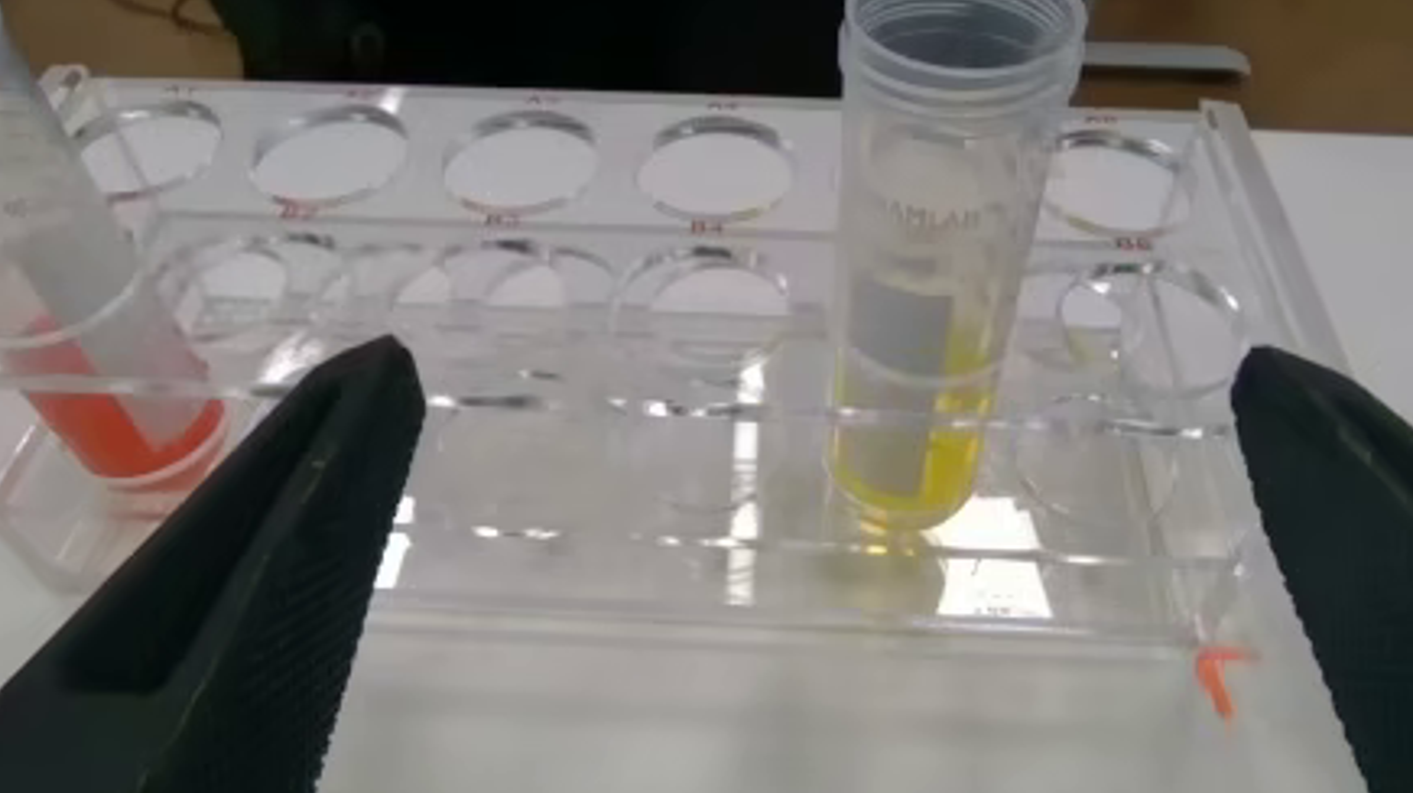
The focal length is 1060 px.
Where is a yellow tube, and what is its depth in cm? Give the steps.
Location: (937, 251)
Opposite edges: (838, 225), (1027, 252)
Apparent size = √((1027 − 838)² + (252 − 225)²) = 191 px
True size ≈ 2.9 cm
Depth = focal length × true size ÷ apparent size = 1060 × 2.9 ÷ 191 = 16.1 cm
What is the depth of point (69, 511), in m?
0.234
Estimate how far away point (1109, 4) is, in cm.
172.3
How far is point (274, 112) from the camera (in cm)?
21.0
